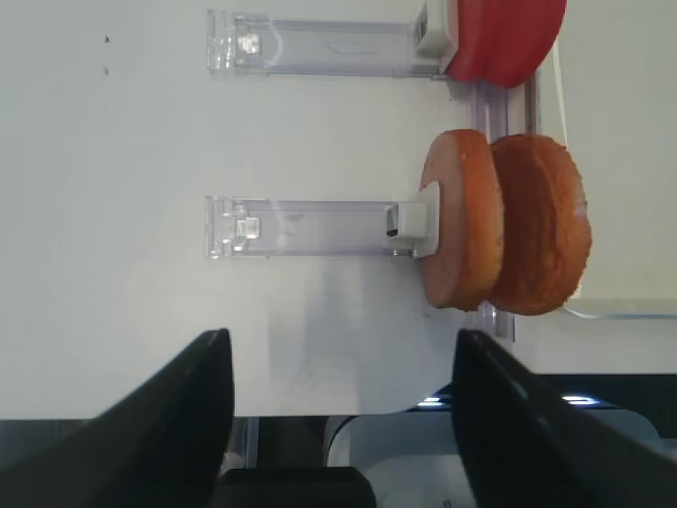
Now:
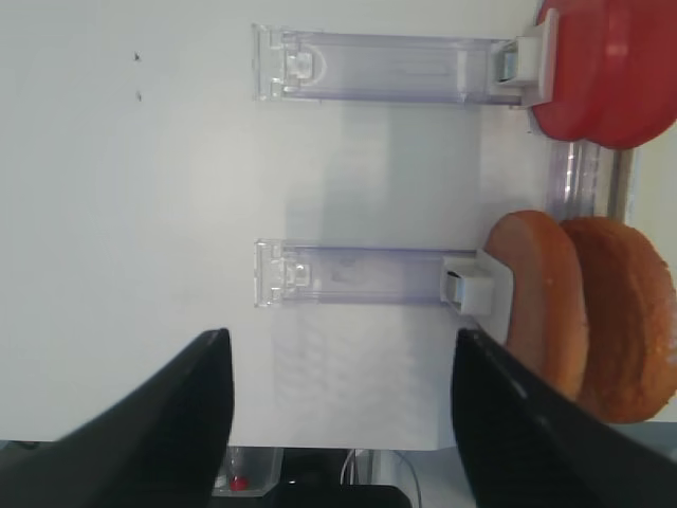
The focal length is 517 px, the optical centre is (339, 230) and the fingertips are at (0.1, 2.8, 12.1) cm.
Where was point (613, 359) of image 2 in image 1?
[533, 240]
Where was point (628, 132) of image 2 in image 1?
[520, 59]
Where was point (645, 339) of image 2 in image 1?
[554, 201]
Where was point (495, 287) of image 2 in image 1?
[428, 209]
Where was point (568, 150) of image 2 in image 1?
[485, 112]
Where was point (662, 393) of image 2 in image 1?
[577, 250]
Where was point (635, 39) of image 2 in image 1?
out of view
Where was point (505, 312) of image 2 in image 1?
[435, 221]
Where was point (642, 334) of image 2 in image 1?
[551, 199]
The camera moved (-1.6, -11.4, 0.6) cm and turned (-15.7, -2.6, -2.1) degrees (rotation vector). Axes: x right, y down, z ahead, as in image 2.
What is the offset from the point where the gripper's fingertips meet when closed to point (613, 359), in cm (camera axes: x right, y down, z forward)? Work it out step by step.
Match in image 1: (533, 240)
Lens distortion: small
Corrected for the turn = (533, 240) rotated by (15.7, 2.6, 2.1) degrees = (569, 102)
Parallax in y = 102 - 359 = -257 px
Pixels from centre = 102 - 230 = -128 px
Depth = (focal length * move down - pixels from centre * move ahead) / parallax = (517 * (-11.4) - (-128) * 0.6) / (-257) = (-5893.8 - (-76.8)) / (-257) = -5817 / (-257) = 22.6 cm
Right of the camera ~ 11.8 cm
Down from the camera ~ 5.6 cm
Offset = (right, down, depth) - fingertips = (11.8, 5.6, 22.6) - (0.1, 2.8, 12.1) = (11.7, 2.8, 10.5) cm
Would the fingertips close on that exact spot? no
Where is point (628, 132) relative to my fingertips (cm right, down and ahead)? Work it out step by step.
Match in image 1: (520, 59)
Lens distortion: small
Corrected for the turn = (520, 59) rotated by (15.7, 2.6, 2.1) degrees = (586, -115)
Parallax in y = -115 - 132 = -247 px
Pixels from centre = -115 - 230 = -345 px
Depth = (focal length * move down - pixels from centre * move ahead) / parallax = (517 * (-11.4) - (-345) * 0.6) / (-247) = (-5893.8 - (-207)) / (-247) = -5686.8 / (-247) = 23.0 cm
Right of the camera ~ 12.7 cm
Down from the camera ~ -4.3 cm
Offset = (right, down, depth) - fingertips = (12.7, -4.3, 23.0) - (0.1, 2.8, 12.1) = (12.6, -7.1, 10.9) cm
Would the fingertips close on that exact spot? no
